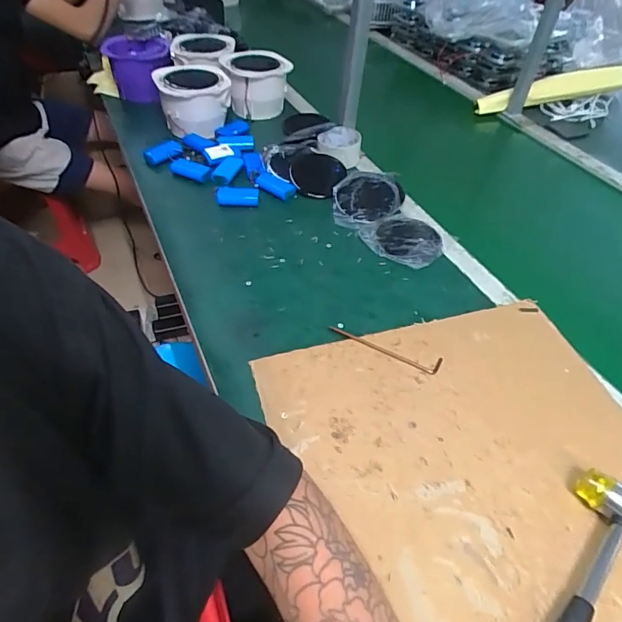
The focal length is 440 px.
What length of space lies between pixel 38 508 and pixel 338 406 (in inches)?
12.39

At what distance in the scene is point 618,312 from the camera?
979 millimetres

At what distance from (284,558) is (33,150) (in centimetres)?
153.0

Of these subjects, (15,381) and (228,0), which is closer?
(15,381)

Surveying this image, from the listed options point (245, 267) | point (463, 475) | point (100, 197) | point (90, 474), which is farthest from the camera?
point (100, 197)

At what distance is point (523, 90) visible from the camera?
1.059 m

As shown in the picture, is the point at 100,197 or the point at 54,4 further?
the point at 100,197

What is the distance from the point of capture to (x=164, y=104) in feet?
2.780

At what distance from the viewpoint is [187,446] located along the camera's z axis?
0.287 metres

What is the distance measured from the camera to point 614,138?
101.6cm

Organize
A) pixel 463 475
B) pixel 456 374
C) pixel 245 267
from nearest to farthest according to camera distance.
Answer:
pixel 463 475 < pixel 456 374 < pixel 245 267

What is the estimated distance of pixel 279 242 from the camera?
696 mm

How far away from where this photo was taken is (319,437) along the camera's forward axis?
18.29 inches

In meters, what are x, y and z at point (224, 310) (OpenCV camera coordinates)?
(-0.116, 0.000, 0.594)

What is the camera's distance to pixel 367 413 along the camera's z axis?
487mm

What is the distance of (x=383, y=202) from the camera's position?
74.2 cm

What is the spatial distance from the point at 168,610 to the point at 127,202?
1280 mm

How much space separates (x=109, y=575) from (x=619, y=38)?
1.557 meters

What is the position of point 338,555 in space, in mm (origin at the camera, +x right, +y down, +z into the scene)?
(18, 164, 297)

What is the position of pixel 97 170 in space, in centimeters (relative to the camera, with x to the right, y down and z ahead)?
(-67.6, -44.6, 140.0)

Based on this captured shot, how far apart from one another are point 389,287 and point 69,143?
4.142 feet

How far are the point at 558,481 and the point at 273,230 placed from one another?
1.686 ft

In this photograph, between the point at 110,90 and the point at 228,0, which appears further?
the point at 228,0
